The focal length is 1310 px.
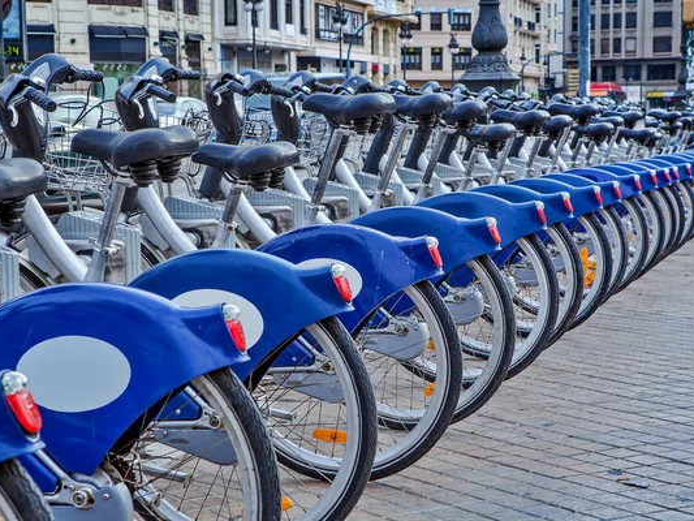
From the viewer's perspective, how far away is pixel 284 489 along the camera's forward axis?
157 inches

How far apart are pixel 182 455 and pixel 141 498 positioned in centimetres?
33

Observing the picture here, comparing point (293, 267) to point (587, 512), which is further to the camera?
point (587, 512)

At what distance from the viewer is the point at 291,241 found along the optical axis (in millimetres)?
4088

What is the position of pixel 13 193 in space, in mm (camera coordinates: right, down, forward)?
(-760, -153, 2985)

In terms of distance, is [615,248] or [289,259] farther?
[615,248]

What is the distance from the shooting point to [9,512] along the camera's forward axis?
2.12m

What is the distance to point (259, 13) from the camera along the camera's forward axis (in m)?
53.3

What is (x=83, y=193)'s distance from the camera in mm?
5662

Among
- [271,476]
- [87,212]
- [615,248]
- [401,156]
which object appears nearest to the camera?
[271,476]

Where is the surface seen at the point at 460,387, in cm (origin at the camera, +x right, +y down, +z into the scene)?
(37, 41, 422)

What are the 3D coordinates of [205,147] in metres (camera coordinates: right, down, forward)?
(-0.45, -0.36, 4.15)

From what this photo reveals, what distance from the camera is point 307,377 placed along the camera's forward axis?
153 inches

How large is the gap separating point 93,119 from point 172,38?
38.2 m

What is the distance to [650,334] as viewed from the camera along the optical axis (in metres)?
7.46

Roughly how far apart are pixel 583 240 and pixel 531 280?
1387 millimetres

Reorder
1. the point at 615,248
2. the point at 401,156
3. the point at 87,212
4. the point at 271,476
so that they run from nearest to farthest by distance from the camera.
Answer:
the point at 271,476 → the point at 87,212 → the point at 615,248 → the point at 401,156

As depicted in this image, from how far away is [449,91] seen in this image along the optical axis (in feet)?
30.8

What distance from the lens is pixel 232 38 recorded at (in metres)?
52.1

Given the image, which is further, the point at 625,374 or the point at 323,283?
the point at 625,374

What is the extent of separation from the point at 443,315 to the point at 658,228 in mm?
4918

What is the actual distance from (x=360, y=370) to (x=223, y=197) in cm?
264

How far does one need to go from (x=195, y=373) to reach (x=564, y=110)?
7.28m
